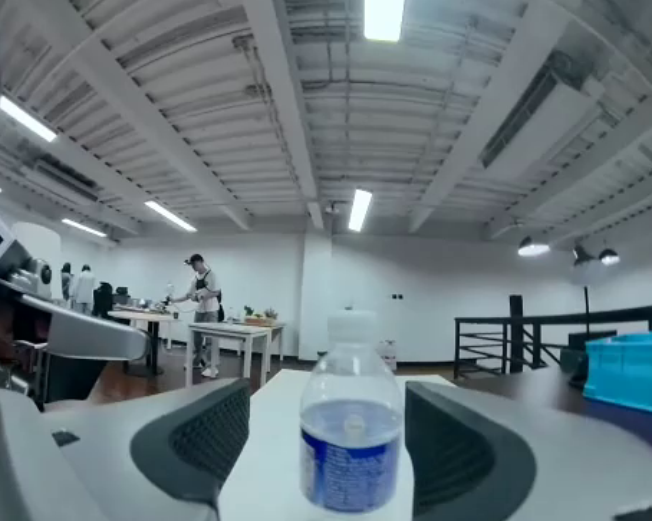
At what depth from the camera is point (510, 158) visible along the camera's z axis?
1779 millimetres

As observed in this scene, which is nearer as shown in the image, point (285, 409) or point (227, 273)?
point (285, 409)

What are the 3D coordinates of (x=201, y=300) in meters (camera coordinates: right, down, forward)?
(-1.663, 0.525, 2.631)

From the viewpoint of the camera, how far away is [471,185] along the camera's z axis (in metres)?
2.803

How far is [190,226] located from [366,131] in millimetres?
3115

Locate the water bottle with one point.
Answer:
(351, 474)

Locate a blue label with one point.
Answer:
[354, 438]

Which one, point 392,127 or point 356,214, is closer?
point 392,127

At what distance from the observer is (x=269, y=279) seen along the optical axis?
156.63 inches

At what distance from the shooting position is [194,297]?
8.515 feet

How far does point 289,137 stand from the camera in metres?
1.880

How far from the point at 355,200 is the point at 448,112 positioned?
136.8cm

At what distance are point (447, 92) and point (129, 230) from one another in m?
6.134

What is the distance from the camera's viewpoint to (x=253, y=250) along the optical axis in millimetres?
4101

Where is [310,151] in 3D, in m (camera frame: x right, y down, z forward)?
(-0.164, -1.196, 2.237)

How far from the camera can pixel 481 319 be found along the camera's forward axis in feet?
6.784

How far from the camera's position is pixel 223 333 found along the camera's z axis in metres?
1.924

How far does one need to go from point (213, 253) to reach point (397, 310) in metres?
3.729

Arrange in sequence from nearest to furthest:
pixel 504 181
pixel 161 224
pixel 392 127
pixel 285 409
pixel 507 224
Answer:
pixel 285 409
pixel 392 127
pixel 504 181
pixel 507 224
pixel 161 224
